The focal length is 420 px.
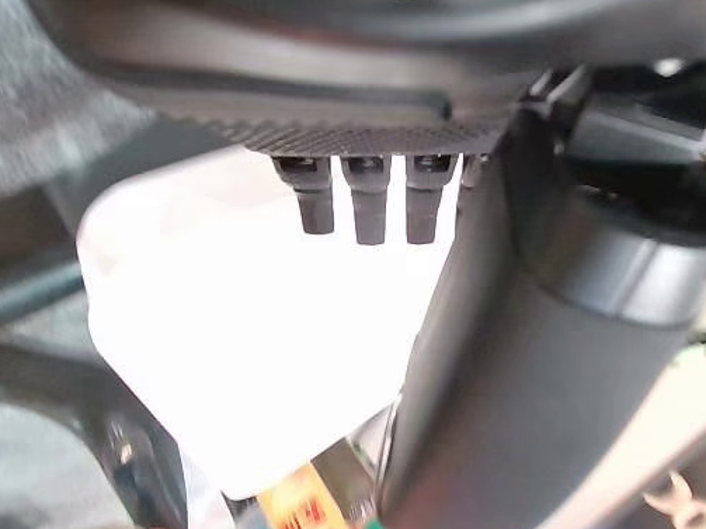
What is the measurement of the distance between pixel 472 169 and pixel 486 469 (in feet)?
0.28

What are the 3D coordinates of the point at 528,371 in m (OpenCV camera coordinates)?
(0.025, 0.015, 0.058)

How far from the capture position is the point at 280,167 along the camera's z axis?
0.13m

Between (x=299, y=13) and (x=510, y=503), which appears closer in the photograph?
(x=299, y=13)

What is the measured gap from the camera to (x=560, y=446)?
0.207ft

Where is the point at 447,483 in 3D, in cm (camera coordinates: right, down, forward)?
(1.7, 4.0, 7.7)

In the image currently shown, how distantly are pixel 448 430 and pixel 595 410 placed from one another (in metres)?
0.02

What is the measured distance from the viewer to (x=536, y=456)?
0.07m

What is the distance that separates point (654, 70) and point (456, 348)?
1.81 inches

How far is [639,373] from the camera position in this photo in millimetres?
55

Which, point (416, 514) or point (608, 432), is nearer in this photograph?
point (608, 432)

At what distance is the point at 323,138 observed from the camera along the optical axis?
0.292ft

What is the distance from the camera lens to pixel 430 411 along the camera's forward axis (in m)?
0.07

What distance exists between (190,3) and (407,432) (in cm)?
7.6

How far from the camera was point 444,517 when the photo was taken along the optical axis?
0.08 metres

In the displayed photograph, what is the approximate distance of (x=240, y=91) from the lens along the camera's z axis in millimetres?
59

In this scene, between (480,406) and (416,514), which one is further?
(416,514)

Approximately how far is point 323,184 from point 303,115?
83 mm

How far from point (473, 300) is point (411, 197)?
9.9 cm

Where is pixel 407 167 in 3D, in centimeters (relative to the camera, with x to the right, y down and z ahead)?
(1.8, -3.1, 13.4)

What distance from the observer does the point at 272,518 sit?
1.474ft
